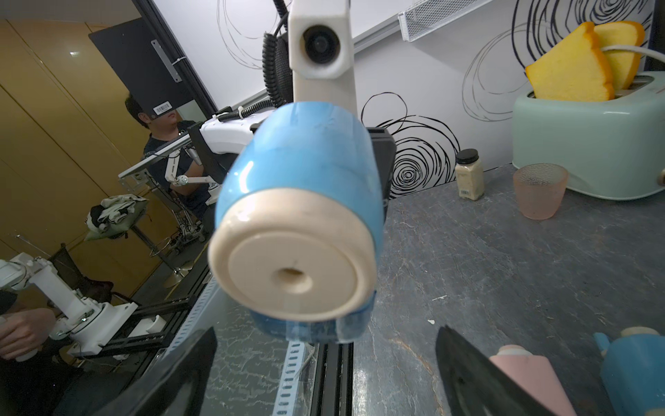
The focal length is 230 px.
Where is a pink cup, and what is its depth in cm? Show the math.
Position in the image: (539, 190)
Edge pixels: (540, 163), (540, 219)
Apparent size = 219 − 163 = 56 px
True size ≈ 9.8 cm
Distance = focal length × true size / apparent size = 230 × 9.8 / 56 = 40.2 cm
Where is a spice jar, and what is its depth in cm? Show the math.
Position in the image: (469, 175)
Edge pixels: (465, 149), (473, 200)
Apparent size = √((473 − 465)² + (200 − 149)²) = 52 px
True size ≈ 11.5 cm
Distance = focal length × true size / apparent size = 230 × 11.5 / 52 = 50.9 cm
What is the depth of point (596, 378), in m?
0.264
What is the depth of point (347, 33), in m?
0.122
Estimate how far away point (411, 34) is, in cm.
48.0
